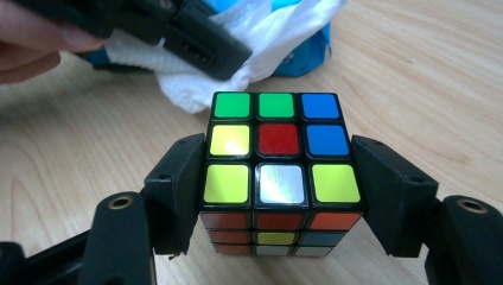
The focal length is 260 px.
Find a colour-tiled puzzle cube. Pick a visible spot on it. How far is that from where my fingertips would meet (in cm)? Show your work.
Where the fingertips would meet: pixel (271, 157), depth ≈ 11.2 cm
Colour-tiled puzzle cube: pixel (281, 208), depth ≈ 7.3 cm
Ahead = object depth - fingertip depth = 7.3 - 11.2 = -3.9 cm
Right of the fingertips ≈ 0.0 cm
Down from the fingertips ≈ 1.2 cm
Distance = √(ahead² + right² + down²) = √((-3.9)² + 0.0² + 1.2²) = 4.1 cm
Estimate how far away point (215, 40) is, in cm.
12.2
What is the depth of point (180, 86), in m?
0.141
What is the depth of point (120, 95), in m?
0.199
